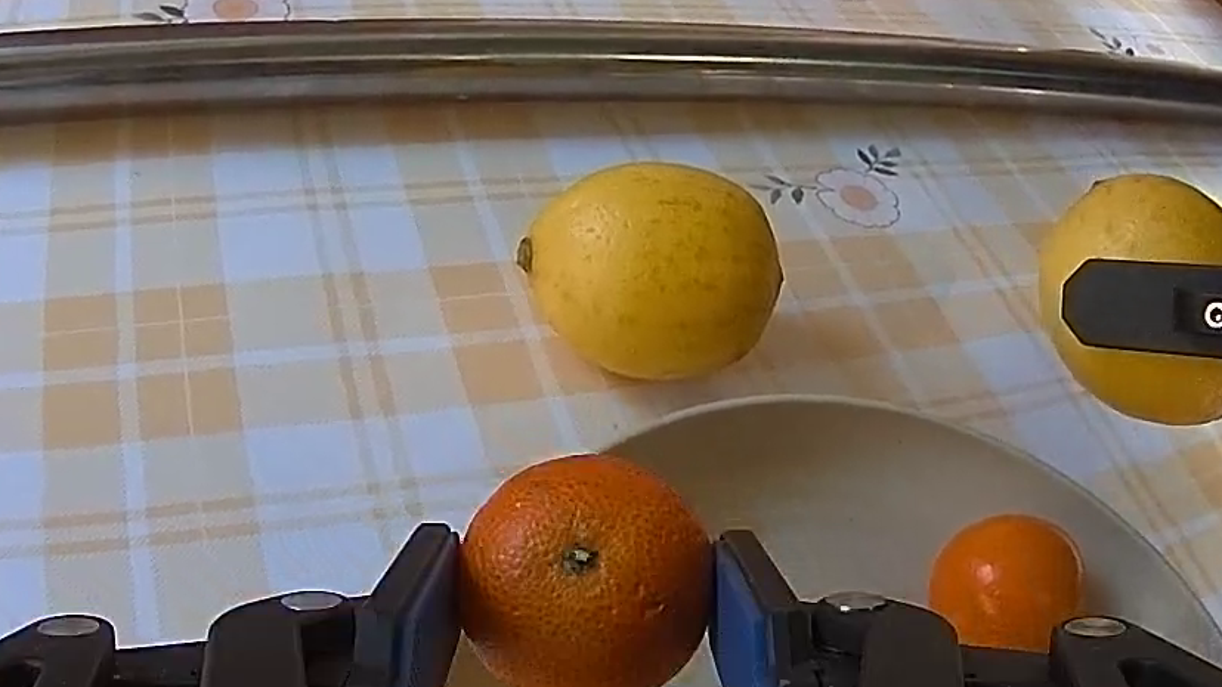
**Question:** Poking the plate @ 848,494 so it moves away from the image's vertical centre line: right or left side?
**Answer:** Left

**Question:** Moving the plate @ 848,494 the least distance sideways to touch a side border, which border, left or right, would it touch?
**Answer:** Right

